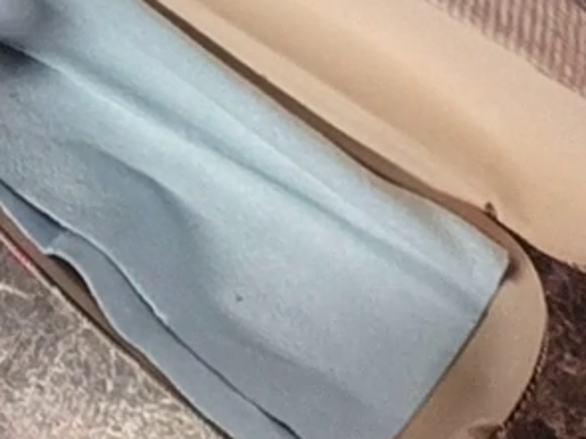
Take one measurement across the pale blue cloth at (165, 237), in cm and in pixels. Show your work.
Physical size ≈ 5.6 cm
Edge pixels: (108, 319), (266, 95)
Size in the image = √((266 − 108)² + (319 − 95)²) = 274 px
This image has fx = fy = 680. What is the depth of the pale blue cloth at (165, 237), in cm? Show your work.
Depth = focal length × physical size ÷ size in the image = 680 × 5.6 ÷ 274 = 13.9 cm
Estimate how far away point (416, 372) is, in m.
0.122
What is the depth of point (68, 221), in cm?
14.3
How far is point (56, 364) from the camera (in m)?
0.158
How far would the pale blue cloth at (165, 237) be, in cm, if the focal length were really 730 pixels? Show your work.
Depth = focal length × physical size ÷ size in the image = 730 × 5.6 ÷ 274 = 14.9 cm
